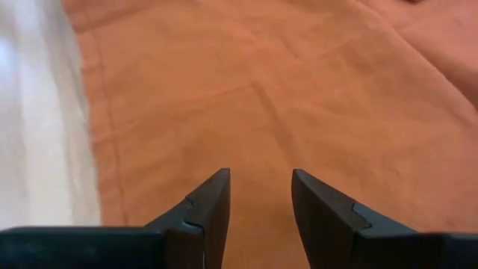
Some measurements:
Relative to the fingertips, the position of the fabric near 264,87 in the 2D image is higher.
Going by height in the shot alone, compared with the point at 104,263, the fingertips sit higher.
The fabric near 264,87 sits 0.076 m from the gripper's fingertips.
